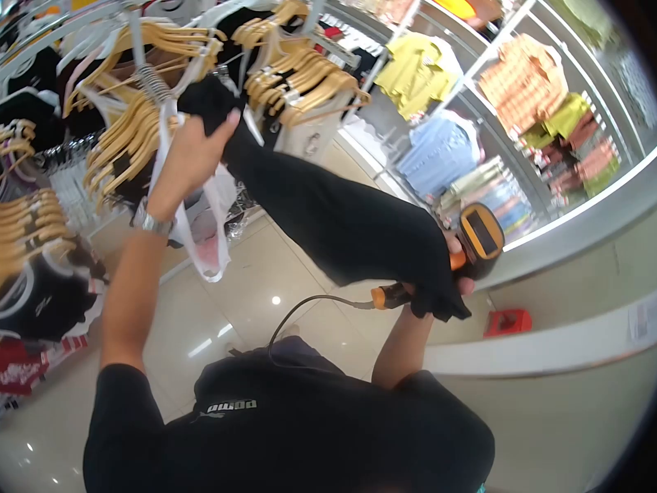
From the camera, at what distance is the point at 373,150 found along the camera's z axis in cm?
183.1

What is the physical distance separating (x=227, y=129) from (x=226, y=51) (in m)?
0.649

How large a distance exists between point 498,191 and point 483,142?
0.329m

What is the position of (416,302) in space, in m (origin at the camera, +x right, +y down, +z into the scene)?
(0.088, 0.055, 0.236)

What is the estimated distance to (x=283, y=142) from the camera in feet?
2.554

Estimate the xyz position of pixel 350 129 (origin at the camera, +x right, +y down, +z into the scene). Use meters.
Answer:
(0.190, -0.916, 1.840)

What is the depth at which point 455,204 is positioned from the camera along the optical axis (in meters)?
1.510

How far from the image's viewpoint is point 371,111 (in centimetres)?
185.1

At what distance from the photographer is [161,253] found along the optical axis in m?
0.278

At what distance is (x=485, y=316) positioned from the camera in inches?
71.39

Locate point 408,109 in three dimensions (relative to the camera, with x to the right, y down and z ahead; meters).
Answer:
(0.531, -0.858, 1.371)

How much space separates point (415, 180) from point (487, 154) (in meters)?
0.581

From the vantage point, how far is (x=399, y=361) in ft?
1.247

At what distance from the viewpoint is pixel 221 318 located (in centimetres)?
125.7

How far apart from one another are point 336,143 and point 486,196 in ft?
3.952

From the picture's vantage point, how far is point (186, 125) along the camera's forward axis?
227 millimetres
